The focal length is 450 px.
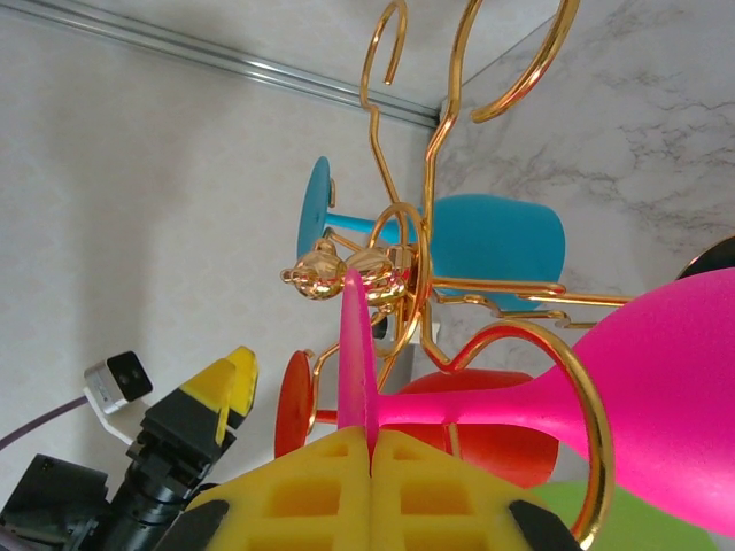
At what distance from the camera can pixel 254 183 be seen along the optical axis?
78.8 centimetres

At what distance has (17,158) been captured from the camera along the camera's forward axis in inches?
26.10

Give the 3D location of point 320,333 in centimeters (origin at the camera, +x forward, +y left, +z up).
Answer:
(82.5, 8.4, -9.9)

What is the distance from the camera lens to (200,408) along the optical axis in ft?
1.120

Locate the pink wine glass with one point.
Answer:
(678, 367)

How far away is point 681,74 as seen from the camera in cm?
39.5

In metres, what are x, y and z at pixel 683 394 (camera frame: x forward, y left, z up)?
(0.114, -0.081, -0.029)

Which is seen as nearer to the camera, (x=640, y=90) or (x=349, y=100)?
(x=640, y=90)

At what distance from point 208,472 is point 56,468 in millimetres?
126

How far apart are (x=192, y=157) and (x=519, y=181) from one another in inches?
20.59

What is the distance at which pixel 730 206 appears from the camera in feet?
1.123

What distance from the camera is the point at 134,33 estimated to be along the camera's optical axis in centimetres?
70.7

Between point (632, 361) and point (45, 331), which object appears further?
point (45, 331)

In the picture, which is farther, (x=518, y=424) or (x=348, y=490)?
(x=518, y=424)

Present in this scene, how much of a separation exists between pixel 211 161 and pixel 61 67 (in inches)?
9.97

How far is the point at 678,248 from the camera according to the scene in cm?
37.7

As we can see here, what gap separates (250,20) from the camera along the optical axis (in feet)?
2.160

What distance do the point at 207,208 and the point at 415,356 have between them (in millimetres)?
438
